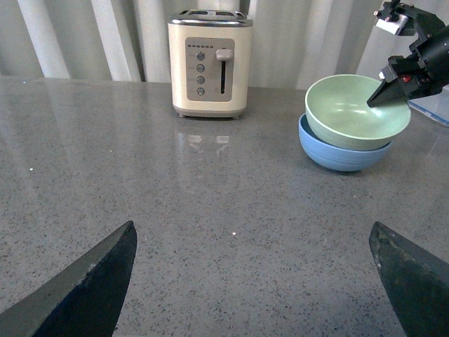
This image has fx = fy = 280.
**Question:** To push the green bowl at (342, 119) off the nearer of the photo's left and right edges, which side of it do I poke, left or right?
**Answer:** left

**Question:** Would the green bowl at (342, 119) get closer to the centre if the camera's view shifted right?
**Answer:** yes

